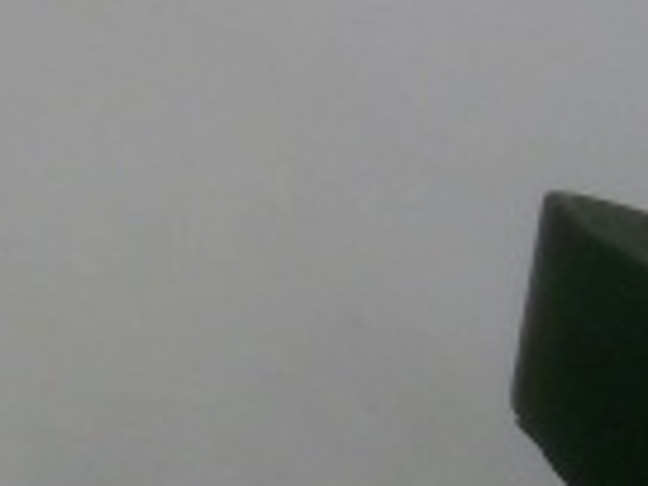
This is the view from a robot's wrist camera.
The distance between the camera and the spot at pixel (x=188, y=154) comes out to 246 millimeters.
The distance between the lens and the spot at pixel (x=226, y=169) is 245 millimeters.
The camera sees the spot at pixel (x=231, y=111) at a depth of 257 millimeters.
Comparing the spot at pixel (x=550, y=26) with the spot at pixel (x=507, y=183), the nearer to the camera is the spot at pixel (x=507, y=183).
